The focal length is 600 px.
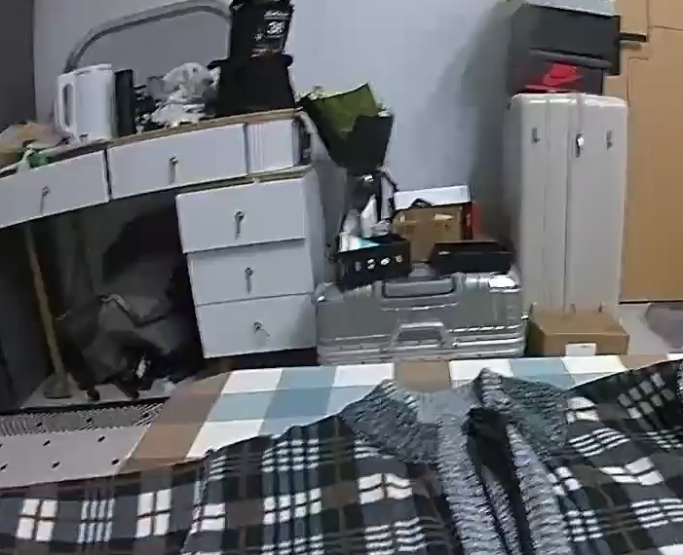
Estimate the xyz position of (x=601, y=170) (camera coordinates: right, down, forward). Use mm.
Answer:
(616, -281, 1369)

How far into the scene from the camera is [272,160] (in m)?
1.497

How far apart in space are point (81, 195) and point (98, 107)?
227 millimetres

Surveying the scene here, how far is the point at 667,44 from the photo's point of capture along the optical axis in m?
1.681

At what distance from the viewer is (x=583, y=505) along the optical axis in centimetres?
36.3

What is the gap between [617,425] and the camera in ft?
1.519

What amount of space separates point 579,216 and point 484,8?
786 millimetres

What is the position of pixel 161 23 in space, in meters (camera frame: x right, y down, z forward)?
(-0.595, -0.799, 1.716)

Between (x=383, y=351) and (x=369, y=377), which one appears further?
(x=383, y=351)

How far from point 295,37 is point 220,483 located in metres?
1.644

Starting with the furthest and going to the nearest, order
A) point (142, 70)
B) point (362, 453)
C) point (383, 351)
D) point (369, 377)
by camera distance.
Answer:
point (142, 70), point (383, 351), point (369, 377), point (362, 453)

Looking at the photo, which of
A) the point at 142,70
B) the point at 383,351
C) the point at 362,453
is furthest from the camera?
the point at 142,70

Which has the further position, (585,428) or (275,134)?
(275,134)

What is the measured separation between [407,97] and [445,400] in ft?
4.811

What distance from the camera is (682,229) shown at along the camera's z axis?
1.857 metres

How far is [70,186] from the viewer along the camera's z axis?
57.91 inches

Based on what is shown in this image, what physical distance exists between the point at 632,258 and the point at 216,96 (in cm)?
143.8

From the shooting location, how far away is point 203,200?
1487 mm

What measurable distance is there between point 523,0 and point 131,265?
4.387ft

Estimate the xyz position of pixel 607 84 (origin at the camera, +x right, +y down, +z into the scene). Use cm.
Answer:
(80.6, -66.0, 175.0)

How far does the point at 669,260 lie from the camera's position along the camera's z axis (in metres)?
1.894

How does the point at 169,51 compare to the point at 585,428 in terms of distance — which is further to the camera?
the point at 169,51

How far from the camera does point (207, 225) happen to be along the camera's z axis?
150.4 cm
